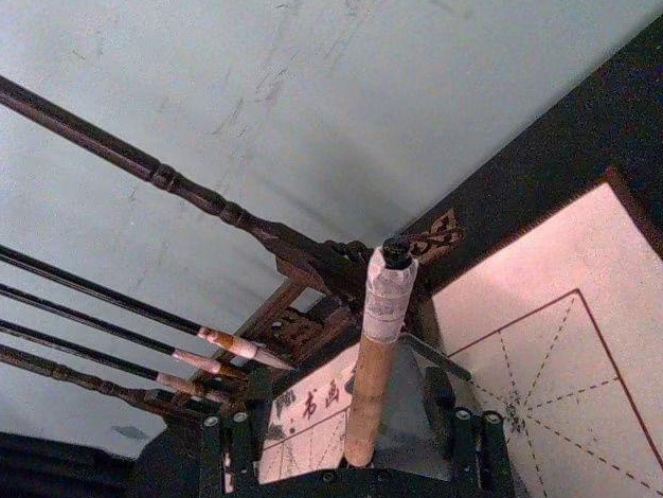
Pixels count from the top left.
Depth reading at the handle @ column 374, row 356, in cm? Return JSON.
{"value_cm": 14.7}
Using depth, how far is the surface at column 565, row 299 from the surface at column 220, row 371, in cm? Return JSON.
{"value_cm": 25.0}
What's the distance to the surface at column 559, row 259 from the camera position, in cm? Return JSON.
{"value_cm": 23.5}
